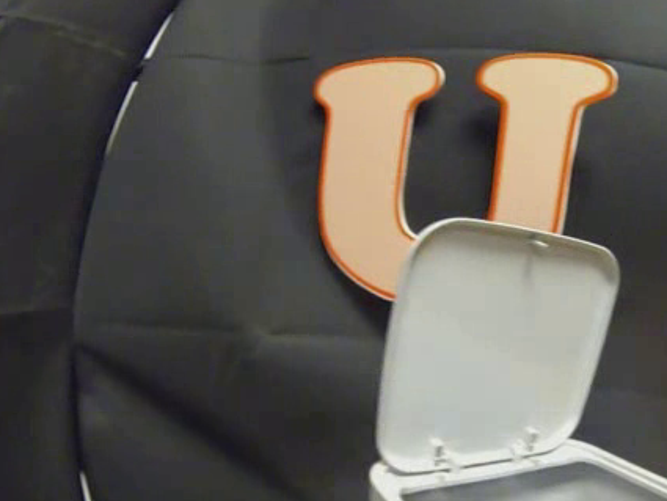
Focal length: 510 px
Q: Give the depth of the spot at (331, 99) relative to the camera. (Unit: millimeters)
A: 654 millimeters
Q: Please compute the straight-line distance between the spot at (331, 99) and the spot at (590, 186). (Unit: millimeters)
A: 356 millimeters
Q: Tell me if the spot at (306, 230) is nearer to the camera than 500 millimeters.
A: no
